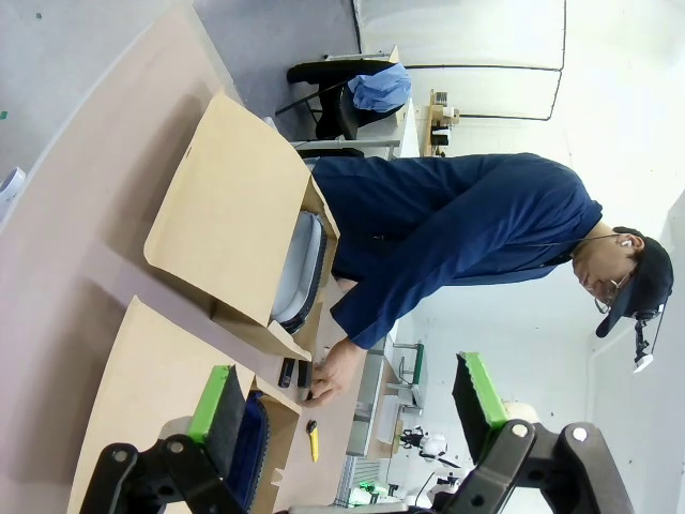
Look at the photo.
Estimate the camera's range to the point at x=76, y=70. [millimetres] Roughly is fine. Just the number.
788
Estimate the camera's range to the point at x=267, y=493. [millimetres] Roughly is fine. Just the number.
524
Estimate the camera's range to the point at x=625, y=438. [millimetres] Roughly is fine. Just the number.
2635
